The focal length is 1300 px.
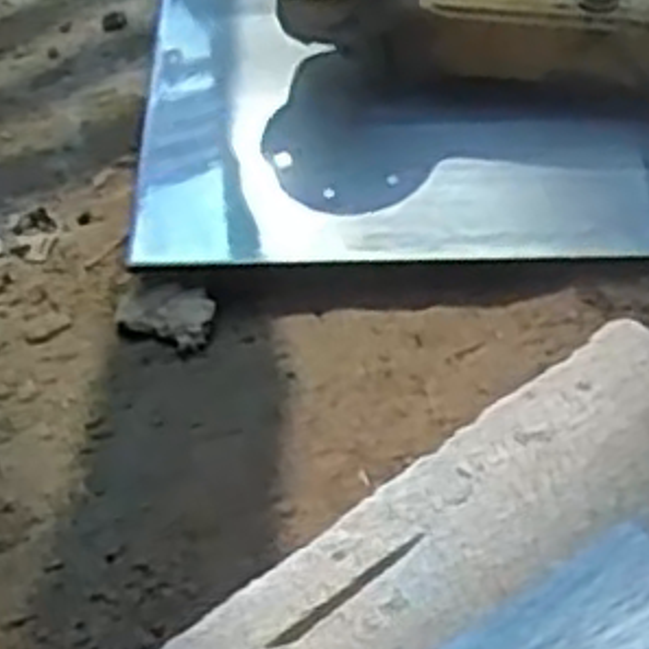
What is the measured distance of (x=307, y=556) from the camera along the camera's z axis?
465 millimetres

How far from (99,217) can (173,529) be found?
0.262 meters

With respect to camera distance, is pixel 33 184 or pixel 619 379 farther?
pixel 33 184

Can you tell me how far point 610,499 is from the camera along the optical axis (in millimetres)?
481

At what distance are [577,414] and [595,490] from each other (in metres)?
0.038

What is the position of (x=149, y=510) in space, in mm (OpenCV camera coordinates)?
(-79, 83, 587)

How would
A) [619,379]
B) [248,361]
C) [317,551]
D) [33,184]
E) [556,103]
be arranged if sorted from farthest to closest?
[33,184] > [556,103] > [248,361] > [619,379] > [317,551]

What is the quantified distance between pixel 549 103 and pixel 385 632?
37.6 cm

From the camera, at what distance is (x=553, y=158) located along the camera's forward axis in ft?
2.327

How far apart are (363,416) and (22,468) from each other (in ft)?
0.538

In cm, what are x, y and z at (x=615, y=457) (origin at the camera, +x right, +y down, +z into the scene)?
(10.8, 4.9, 49.6)

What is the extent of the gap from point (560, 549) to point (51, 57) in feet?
1.941

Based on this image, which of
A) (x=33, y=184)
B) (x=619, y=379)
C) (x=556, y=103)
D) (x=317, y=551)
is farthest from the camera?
(x=33, y=184)

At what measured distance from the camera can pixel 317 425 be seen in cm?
62.1

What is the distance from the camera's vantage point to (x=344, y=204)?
705 mm

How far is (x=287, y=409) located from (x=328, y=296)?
0.252 feet

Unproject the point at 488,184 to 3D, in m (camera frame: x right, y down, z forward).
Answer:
(0.088, -0.076, 0.703)

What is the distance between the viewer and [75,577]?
0.559 m

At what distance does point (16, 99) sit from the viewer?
872 millimetres

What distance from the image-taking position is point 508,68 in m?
0.715

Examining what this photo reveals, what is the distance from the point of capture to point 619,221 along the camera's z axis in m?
0.683

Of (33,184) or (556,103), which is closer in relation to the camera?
(556,103)
